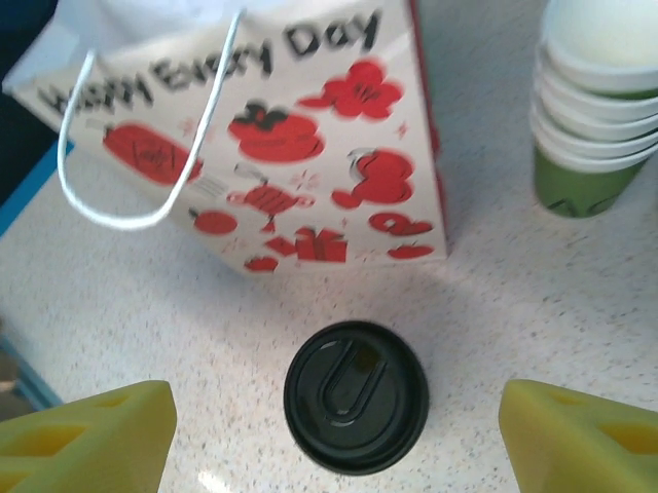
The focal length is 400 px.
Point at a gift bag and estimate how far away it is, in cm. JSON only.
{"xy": [275, 127], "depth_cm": 22.6}
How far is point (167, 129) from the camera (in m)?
0.232
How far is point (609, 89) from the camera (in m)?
0.207
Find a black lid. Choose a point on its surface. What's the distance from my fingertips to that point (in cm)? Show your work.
Where the fingertips would meet: pixel (336, 400), depth ≈ 9.3 cm
Black lid: pixel (355, 392), depth ≈ 23.1 cm
Ahead = object depth - fingertip depth = 23.1 - 9.3 = 13.8 cm
Right of the fingertips ≈ 1.3 cm
Down from the fingertips ≈ 4.7 cm
Total distance = √(ahead² + right² + down²) = √(13.8² + 1.3² + 4.7²) = 14.6 cm
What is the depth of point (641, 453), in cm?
6.7
